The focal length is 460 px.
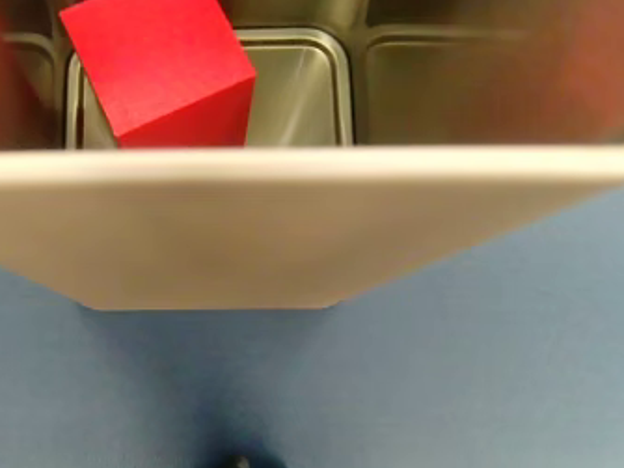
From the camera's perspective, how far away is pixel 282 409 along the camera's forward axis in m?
0.128

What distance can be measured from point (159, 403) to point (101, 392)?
17 mm

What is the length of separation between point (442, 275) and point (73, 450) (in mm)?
117

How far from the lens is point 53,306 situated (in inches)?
4.53

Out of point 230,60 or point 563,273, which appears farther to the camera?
point 563,273

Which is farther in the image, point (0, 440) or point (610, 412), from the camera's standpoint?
point (610, 412)

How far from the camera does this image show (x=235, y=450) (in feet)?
0.402

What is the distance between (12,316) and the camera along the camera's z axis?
0.111 m

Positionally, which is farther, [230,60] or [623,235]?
[623,235]

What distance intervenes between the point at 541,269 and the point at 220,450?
10.6cm

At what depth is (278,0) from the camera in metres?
0.143

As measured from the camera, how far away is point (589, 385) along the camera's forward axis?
15.1 cm

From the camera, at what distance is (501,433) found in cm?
14.2

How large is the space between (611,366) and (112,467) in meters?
0.146

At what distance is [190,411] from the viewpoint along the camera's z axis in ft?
0.396

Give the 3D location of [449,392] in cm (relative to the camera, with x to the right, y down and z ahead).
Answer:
(3.8, 4.6, 14.1)

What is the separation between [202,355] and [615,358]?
0.119m

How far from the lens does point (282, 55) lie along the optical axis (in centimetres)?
15.0

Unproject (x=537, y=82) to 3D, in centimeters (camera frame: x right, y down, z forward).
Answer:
(3.0, -2.0, 8.0)

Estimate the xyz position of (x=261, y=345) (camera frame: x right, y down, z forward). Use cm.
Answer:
(-1.4, 3.2, 12.9)

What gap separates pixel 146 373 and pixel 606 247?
0.138m
